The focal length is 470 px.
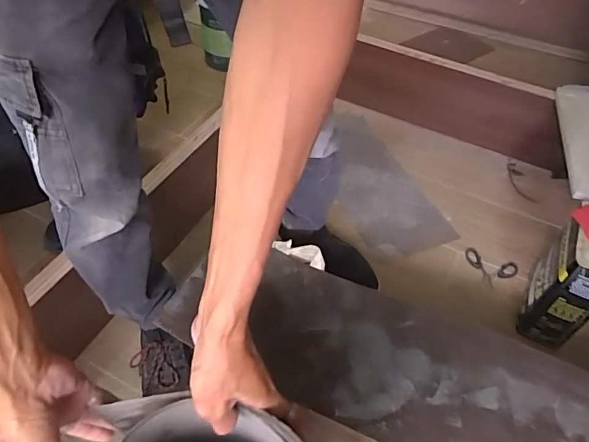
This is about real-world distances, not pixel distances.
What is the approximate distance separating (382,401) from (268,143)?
0.462 metres

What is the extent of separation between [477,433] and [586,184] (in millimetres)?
598

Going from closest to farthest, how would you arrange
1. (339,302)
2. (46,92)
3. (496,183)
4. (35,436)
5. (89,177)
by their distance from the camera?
(35,436) < (46,92) < (89,177) < (339,302) < (496,183)

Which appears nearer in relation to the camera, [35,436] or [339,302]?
[35,436]

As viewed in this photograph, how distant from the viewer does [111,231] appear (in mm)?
594

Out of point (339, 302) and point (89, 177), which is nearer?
point (89, 177)

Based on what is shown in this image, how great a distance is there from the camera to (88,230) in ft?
1.954

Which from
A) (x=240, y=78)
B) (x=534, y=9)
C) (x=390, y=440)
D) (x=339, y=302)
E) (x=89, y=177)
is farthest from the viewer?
(x=534, y=9)

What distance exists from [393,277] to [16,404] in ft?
2.616

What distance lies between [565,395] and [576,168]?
1.742 feet

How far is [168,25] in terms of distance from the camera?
485 millimetres

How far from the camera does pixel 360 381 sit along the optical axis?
66.2 cm

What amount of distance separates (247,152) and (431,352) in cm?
49.4

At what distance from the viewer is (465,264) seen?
42.02 inches

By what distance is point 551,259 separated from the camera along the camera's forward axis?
2.951 feet

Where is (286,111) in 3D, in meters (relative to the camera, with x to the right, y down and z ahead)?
(-0.005, -0.070, 0.299)

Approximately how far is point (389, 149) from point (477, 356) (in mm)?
794

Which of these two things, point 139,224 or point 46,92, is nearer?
point 46,92

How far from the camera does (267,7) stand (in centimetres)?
28.3

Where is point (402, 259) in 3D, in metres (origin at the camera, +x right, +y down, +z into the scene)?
(0.249, 0.088, 1.073)

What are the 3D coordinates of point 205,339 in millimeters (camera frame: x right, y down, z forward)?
(-68, 91, 357)

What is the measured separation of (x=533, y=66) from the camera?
1.640m

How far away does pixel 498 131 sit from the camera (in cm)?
155.9
